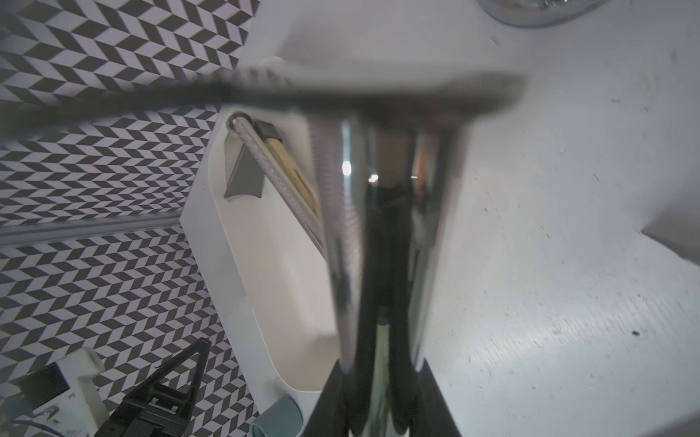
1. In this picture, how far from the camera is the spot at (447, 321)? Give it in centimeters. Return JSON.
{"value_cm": 27.2}
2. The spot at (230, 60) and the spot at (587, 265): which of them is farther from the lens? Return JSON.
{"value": "spot at (230, 60)"}
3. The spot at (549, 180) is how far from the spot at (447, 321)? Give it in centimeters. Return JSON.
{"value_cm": 16.2}
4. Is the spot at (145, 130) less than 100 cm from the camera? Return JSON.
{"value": true}
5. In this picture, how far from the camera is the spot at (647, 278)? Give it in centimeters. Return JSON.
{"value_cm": 18.1}
